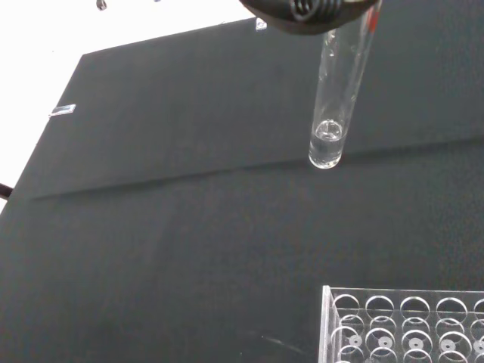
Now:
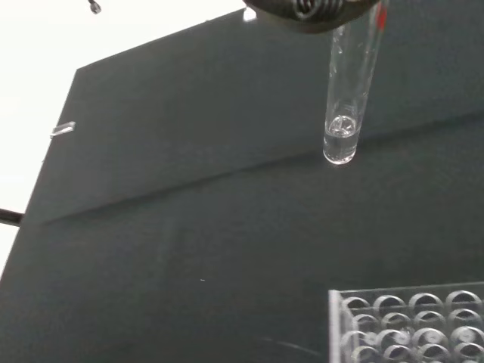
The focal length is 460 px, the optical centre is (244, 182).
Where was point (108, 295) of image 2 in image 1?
[94, 276]
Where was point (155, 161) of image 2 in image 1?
[154, 151]
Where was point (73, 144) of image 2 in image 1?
[72, 125]
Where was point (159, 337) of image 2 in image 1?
[142, 322]
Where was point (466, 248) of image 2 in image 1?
[455, 263]
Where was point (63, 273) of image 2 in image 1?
[49, 250]
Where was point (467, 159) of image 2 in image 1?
[462, 180]
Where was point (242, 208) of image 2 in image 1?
[238, 204]
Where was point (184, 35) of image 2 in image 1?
[196, 34]
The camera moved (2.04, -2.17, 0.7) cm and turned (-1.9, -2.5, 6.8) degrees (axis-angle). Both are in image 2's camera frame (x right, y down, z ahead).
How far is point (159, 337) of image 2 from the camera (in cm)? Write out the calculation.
Match in image 1: (142, 322)
Lens distortion: small
With the camera's turn undone = (142, 322) rotated by (1.9, 2.5, -6.8) degrees = (180, 314)
Parallax in y = 314 - 337 = -23 px
Pixels from centre = 314 - 182 = 132 px
Depth = (focal length * move down - pixels from centre * move ahead) / parallax = (460 * (-2.17) - 132 * 0.7) / (-23) = (-998.2 - 92.4) / (-23) = -1090.6 / (-23) = 47.4 cm
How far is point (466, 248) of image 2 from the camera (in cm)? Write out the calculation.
Match in image 1: (455, 263)
Lens distortion: small
With the camera's turn undone = (455, 263) rotated by (1.9, 2.5, -6.8) degrees = (486, 222)
Parallax in y = 222 - 248 = -26 px
Pixels from centre = 222 - 182 = 40 px
Depth = (focal length * move down - pixels from centre * move ahead) / parallax = (460 * (-2.17) - 40 * 0.7) / (-26) = (-998.2 - 28) / (-26) = -1026.2 / (-26) = 39.5 cm
